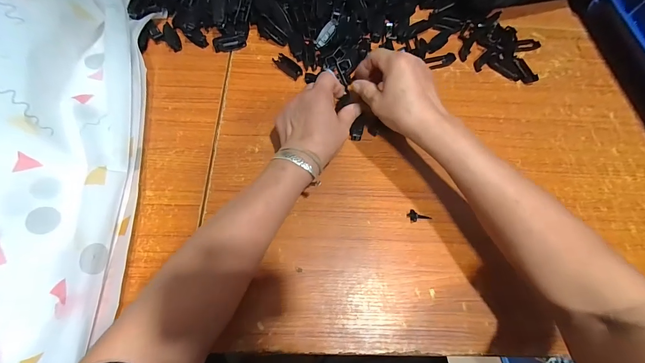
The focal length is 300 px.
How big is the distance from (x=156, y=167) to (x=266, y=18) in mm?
268

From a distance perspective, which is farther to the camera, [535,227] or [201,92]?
[201,92]

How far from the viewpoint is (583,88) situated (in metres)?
0.464

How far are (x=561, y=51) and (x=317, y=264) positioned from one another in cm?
53.3

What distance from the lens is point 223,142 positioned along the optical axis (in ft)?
1.324

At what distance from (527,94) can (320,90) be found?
338mm

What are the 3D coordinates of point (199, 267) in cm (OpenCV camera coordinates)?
(-9.9, 6.9, 23.9)

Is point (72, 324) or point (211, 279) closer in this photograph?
point (211, 279)

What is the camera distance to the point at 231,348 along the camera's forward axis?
1.012ft

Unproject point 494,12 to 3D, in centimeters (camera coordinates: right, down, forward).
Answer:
(28.8, -28.1, 49.5)

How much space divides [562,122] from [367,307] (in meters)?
0.401

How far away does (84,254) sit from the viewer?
0.311m

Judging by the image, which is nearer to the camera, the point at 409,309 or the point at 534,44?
the point at 409,309

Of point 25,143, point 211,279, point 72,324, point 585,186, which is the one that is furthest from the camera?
point 585,186

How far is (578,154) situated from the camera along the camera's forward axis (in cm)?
42.5

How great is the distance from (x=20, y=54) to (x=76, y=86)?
0.215ft

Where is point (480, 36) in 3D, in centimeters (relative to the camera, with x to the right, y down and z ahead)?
(26.2, -23.9, 48.9)

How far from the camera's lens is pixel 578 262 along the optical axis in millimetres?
238

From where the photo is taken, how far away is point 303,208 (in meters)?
0.375

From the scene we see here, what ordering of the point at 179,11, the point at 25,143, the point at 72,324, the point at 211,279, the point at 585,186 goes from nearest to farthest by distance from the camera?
the point at 211,279
the point at 72,324
the point at 25,143
the point at 585,186
the point at 179,11

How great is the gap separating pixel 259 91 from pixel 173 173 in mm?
167

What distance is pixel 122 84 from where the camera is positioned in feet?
1.361

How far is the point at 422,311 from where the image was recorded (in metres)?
0.338
